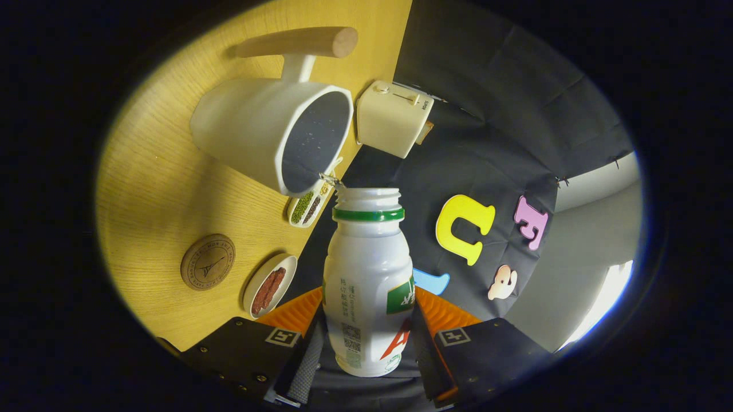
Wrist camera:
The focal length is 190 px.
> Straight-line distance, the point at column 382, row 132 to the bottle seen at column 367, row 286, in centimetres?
45.5 cm
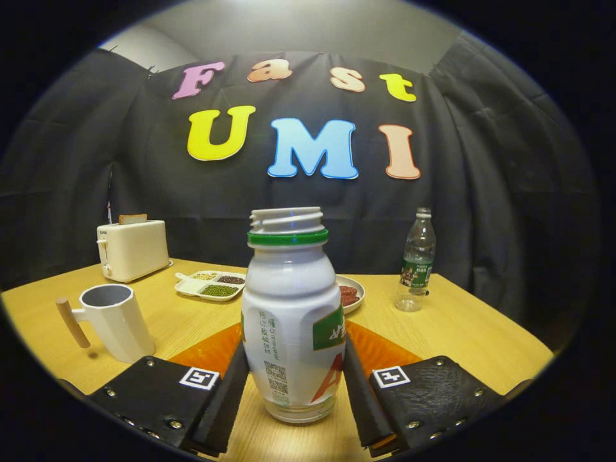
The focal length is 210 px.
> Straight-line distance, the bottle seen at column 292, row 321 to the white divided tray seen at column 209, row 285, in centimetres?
41.1 cm
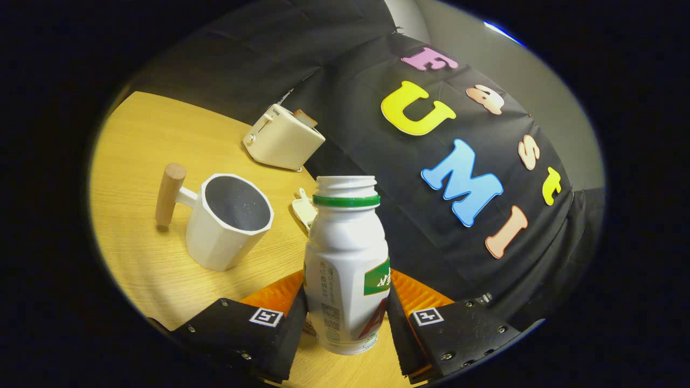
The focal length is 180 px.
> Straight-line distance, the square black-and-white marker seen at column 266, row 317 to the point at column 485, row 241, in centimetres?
85.2 cm
